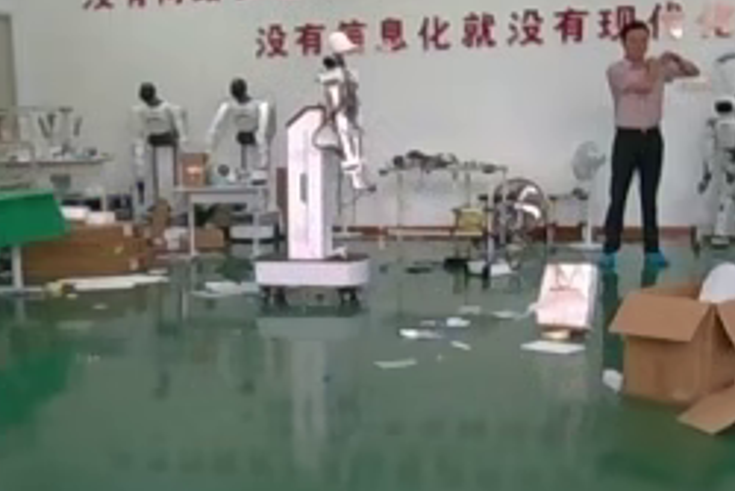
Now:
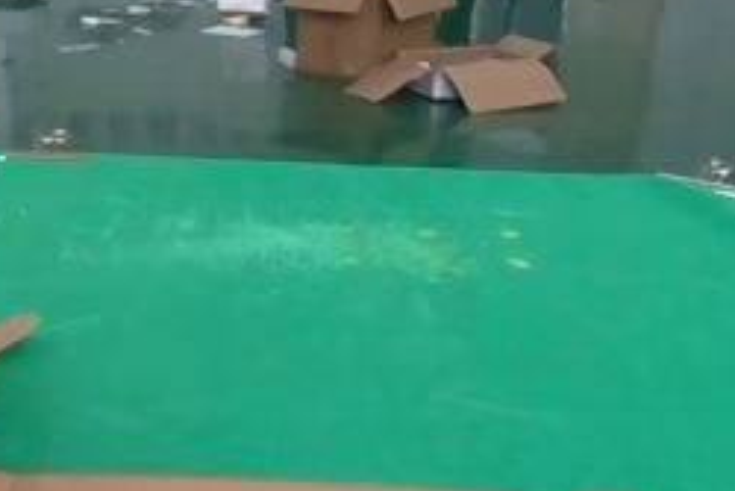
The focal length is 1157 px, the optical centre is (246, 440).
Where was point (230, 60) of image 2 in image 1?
[550, 376]
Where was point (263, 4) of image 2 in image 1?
[584, 319]
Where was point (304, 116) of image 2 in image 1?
[630, 440]
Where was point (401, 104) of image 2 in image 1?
out of view
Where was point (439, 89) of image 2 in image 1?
out of view
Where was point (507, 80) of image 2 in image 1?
out of view
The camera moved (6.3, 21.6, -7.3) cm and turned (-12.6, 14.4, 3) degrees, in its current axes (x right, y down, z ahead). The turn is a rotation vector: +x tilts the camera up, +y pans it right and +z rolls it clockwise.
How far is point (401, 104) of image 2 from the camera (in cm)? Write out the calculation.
Match in image 1: out of view, so can't triangulate
Estimated depth ≈ 375.0 cm
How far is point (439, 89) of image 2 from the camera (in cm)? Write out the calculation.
Match in image 1: out of view, so can't triangulate
Estimated depth ≈ 367.1 cm
